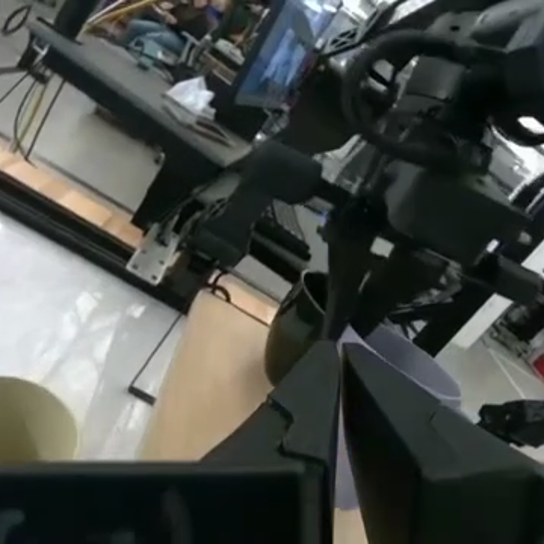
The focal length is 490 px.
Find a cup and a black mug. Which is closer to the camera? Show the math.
Cup: at (0, 422), depth ≈ 29.8 cm
Black mug: at (296, 324), depth ≈ 40.3 cm
Depths: 29.8 < 40.3
Closer to the camera: cup
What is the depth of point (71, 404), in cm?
46.3
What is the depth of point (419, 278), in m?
0.285
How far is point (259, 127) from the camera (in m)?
1.355
